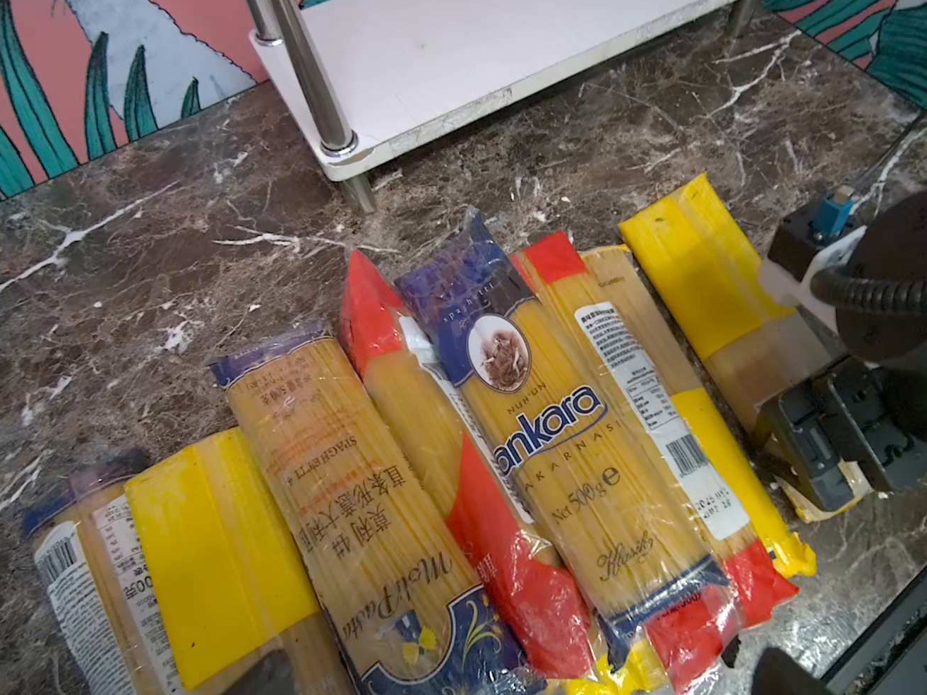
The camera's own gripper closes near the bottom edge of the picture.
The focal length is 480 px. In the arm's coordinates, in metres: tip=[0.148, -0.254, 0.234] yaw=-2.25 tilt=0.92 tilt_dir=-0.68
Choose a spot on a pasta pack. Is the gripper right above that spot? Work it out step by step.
Pasta pack: pixel (431, 650)
Spot straight below the gripper: (513, 662)
Offset right in the image: about -0.041 m
Offset up in the image: about 0.005 m
Image right, in the arm's axes = (cos(yaw), sin(yaw)) = (cos(-2.25), sin(-2.25)) = (-0.628, -0.778)
Image up, in the arm's axes = (-sin(yaw), cos(yaw)) = (0.778, -0.628)
Move = offset right * image right + offset up * image up = -0.041 * (-0.628, -0.778) + 0.005 * (0.778, -0.628) = (0.030, 0.029) m
New position = tip + move = (0.148, -0.254) + (0.030, 0.029) = (0.178, -0.225) m
Distance to move = sqrt(0.030^2 + 0.029^2) = 0.042 m
Lined up (within 0.02 m)? 0.042 >= 0.02, so no
